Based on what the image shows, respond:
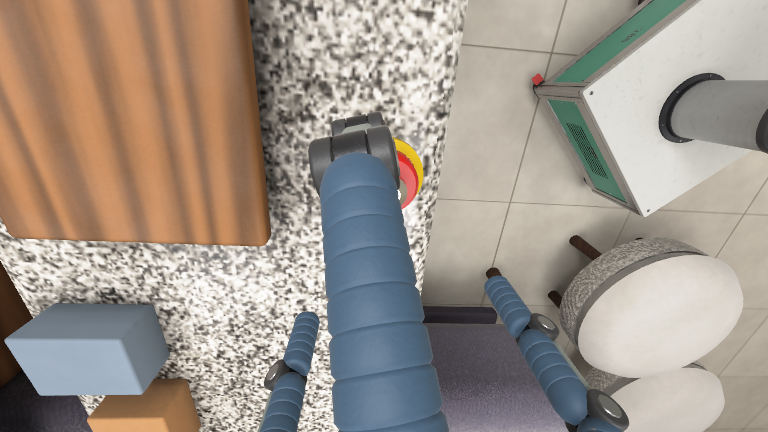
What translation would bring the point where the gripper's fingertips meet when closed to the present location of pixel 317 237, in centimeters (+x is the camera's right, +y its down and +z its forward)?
(-7.1, -0.3, 11.9)

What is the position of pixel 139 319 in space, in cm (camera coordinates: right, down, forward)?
(-24.9, 10.6, 29.6)

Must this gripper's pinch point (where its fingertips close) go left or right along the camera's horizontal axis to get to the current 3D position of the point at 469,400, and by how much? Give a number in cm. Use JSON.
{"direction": "right", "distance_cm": 24.1}

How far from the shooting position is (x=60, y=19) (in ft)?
0.569

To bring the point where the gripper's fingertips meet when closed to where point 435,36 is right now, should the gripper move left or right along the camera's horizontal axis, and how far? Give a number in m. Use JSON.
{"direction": "right", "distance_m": 0.036}

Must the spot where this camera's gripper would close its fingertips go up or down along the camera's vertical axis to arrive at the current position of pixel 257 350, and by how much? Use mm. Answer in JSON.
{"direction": "down", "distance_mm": 140}

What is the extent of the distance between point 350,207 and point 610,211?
1709 millimetres

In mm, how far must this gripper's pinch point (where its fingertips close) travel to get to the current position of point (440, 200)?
1156

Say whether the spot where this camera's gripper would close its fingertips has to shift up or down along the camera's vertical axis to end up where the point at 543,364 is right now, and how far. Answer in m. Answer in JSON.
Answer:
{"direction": "down", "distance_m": 0.042}

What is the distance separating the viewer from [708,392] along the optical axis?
1328 millimetres

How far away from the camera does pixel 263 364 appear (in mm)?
365

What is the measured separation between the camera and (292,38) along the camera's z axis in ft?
0.721

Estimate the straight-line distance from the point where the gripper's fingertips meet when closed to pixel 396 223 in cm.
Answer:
12.5

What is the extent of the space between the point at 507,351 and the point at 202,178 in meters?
1.064

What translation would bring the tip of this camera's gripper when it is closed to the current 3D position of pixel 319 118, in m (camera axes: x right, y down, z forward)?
(-0.059, -0.107, 0.071)

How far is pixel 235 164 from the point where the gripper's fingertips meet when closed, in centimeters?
13.7

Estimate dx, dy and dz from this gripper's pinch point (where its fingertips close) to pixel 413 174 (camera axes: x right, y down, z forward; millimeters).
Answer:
(20, -58, 59)

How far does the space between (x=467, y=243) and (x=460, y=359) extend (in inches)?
23.28

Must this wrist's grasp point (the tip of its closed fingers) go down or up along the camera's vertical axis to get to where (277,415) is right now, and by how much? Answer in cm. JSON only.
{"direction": "down", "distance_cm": 6.5}

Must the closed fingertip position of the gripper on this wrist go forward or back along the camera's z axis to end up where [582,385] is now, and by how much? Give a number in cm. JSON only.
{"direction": "back", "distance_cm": 5.5}
